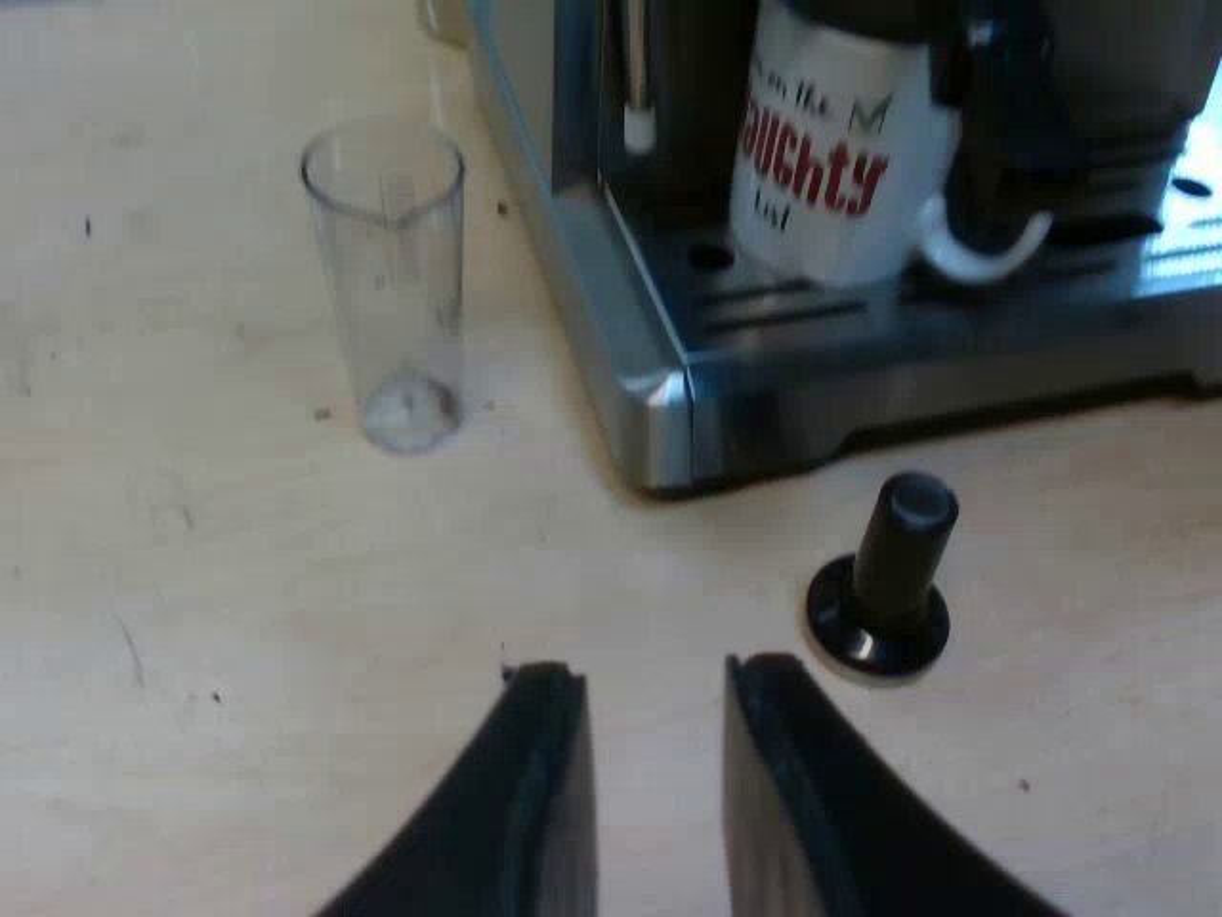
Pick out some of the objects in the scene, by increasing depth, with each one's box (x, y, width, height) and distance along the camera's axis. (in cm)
black coffee tamper: [808, 472, 151, 204], 38.8 cm
white mug: [729, 0, 323, 287], 39.7 cm
clear glass: [302, 118, 162, 335], 40.2 cm
silver espresso machine: [472, 0, 750, 491], 46.2 cm

